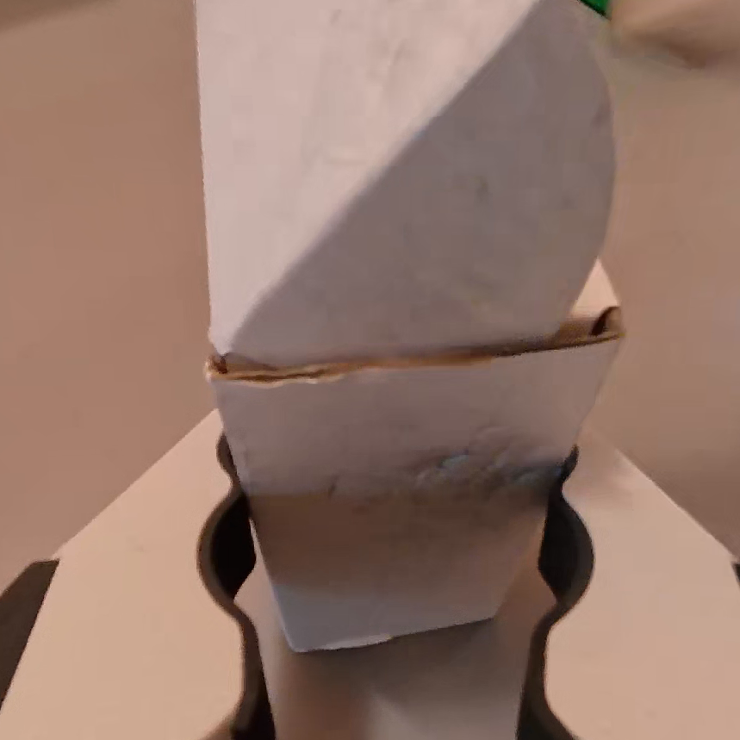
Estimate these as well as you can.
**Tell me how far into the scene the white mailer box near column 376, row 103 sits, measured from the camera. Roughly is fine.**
7 cm

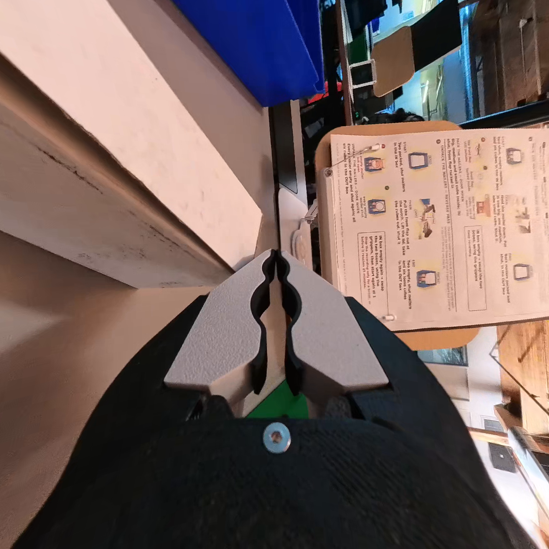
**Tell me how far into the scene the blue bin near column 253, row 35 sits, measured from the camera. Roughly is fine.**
27 cm

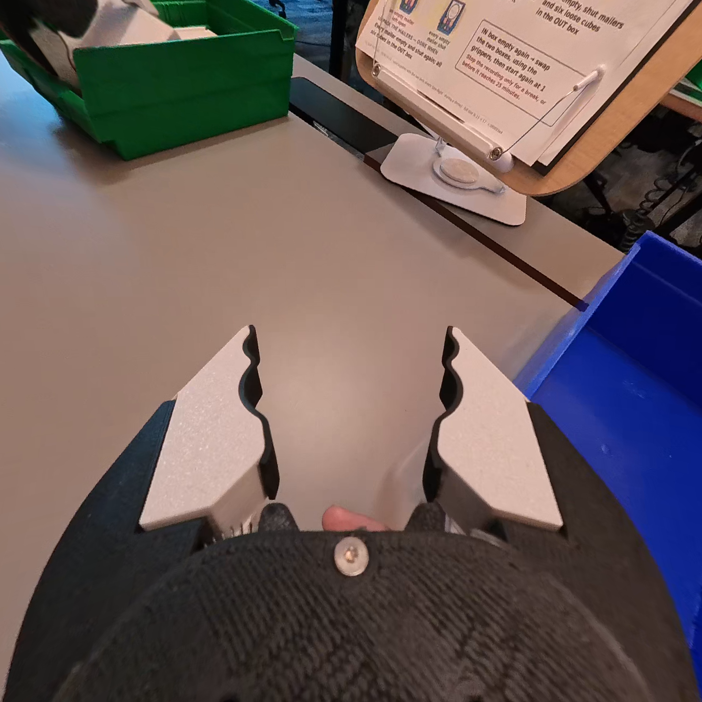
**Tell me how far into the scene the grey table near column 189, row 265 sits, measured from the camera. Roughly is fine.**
29 cm

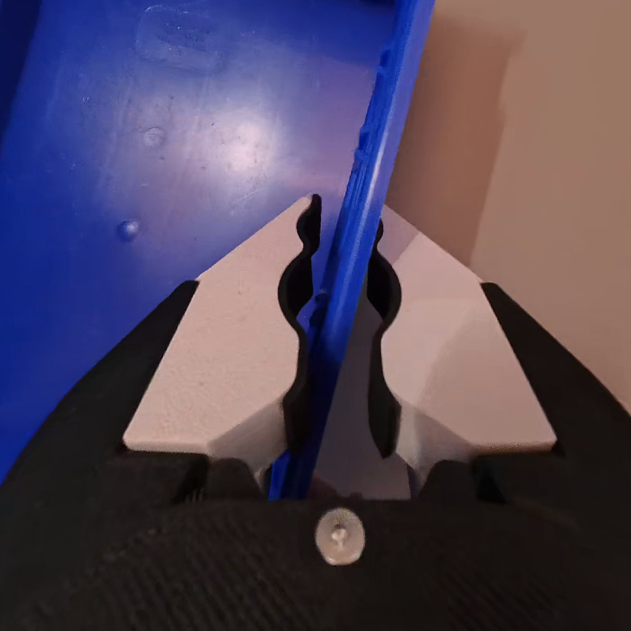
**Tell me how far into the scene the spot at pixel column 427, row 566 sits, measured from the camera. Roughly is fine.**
5 cm

